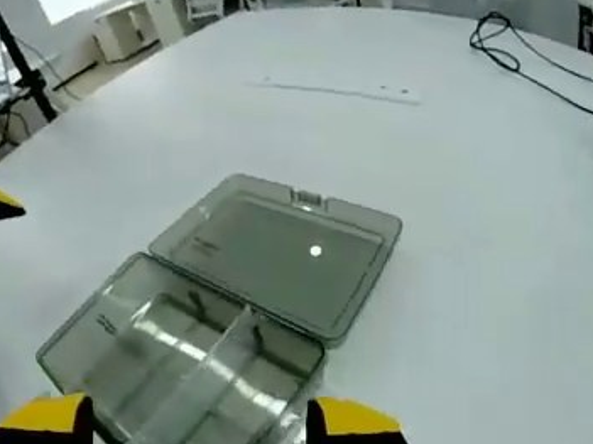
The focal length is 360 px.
Operator: Depth difference? pixel column 139, row 249 vs. pixel column 81, row 309. I need it in cm.
Robot: Something like 10.4 cm.
Operator: Of pixel column 389, row 188 and pixel column 242, row 110, which lies nearer to the camera?
Robot: That would be pixel column 389, row 188.
Operator: From pixel column 156, row 5, how far is pixel column 206, row 51? I need it in cm.
Robot: Somewhere around 330.1 cm.
Operator: Pixel column 156, row 5 is how far from the camera? I need it in cm.
Robot: Around 317.2 cm.
Operator: Which is closer to where the photo was taken from, pixel column 206, row 51 or pixel column 19, row 222?
Robot: pixel column 19, row 222
Operator: Compute the norm of the vector from pixel column 81, row 309 to pixel column 19, row 222. I need it in cm.
Robot: I'd say 29.7 cm.
